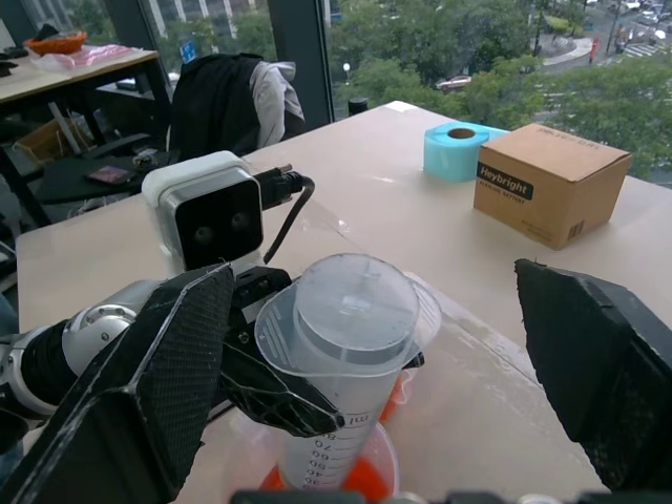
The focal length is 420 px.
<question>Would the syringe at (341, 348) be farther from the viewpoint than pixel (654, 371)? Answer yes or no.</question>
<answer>Yes</answer>
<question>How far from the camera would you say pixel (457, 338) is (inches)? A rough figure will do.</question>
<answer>Looks like 15 inches.</answer>
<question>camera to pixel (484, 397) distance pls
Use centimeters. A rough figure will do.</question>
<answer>Roughly 33 centimeters.</answer>
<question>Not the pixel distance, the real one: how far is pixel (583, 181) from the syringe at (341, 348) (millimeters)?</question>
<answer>That's roughly 378 millimeters.</answer>
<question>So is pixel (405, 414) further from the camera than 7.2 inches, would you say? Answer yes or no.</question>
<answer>Yes</answer>
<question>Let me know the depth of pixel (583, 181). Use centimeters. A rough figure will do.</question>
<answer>Looks like 41 centimeters.</answer>
